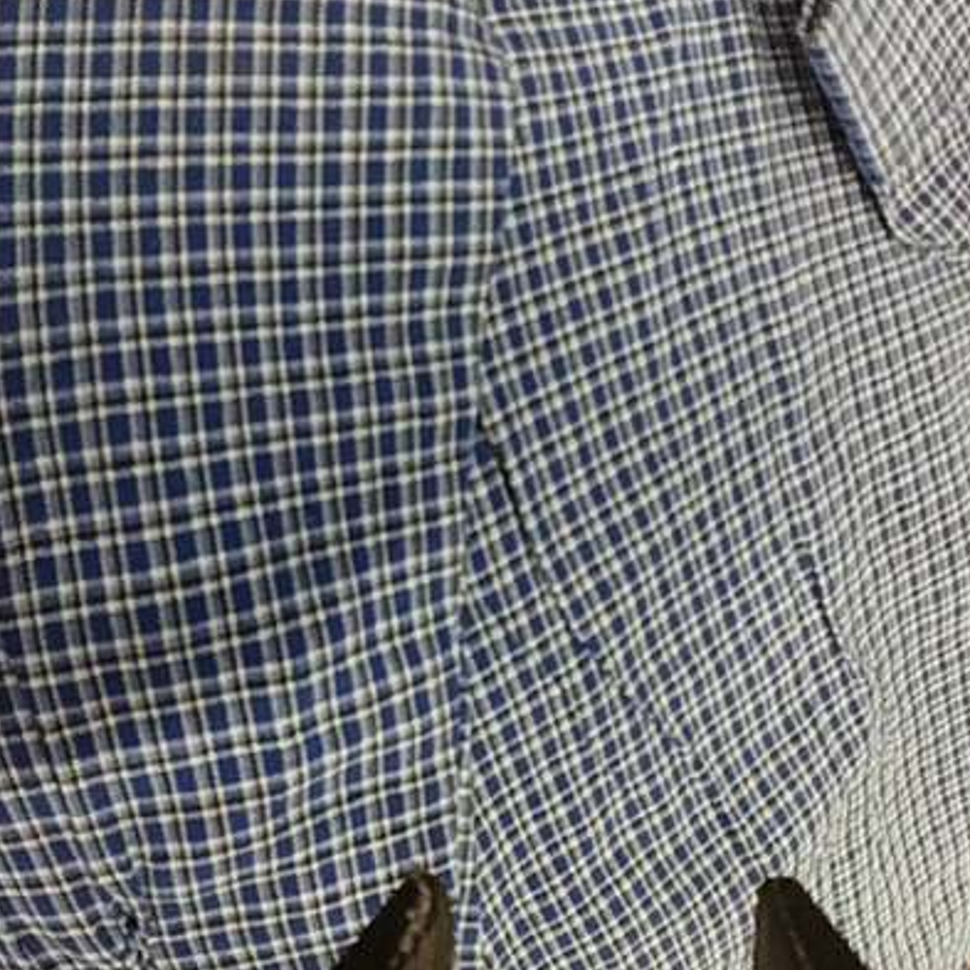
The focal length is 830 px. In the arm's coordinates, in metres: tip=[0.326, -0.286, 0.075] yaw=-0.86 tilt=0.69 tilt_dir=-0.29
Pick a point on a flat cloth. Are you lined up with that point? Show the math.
Flat cloth: pixel (280, 366)
Where the gripper would land if it went straight down: (420, 767)
Gap right in the image ≈ -0.023 m
Gap up in the image ≈ 0.068 m
Image right, in the arm's axes = (cos(yaw), sin(yaw)) = (cos(-0.86), sin(-0.86)) = (0.652, -0.758)
Image up, in the arm's axes = (-sin(yaw), cos(yaw)) = (0.758, 0.652)
Move = gap right · image right + gap up · image up = -0.023 · (0.652, -0.758) + 0.068 · (0.758, 0.652) = (0.037, 0.062) m
Target = tip + move = (0.326, -0.286) + (0.037, 0.062) = (0.363, -0.224) m
Distance to move = √(0.037² + 0.062²) = 0.072 m
Lined up (within 0.02 m)? 0.072 ≥ 0.02, so no
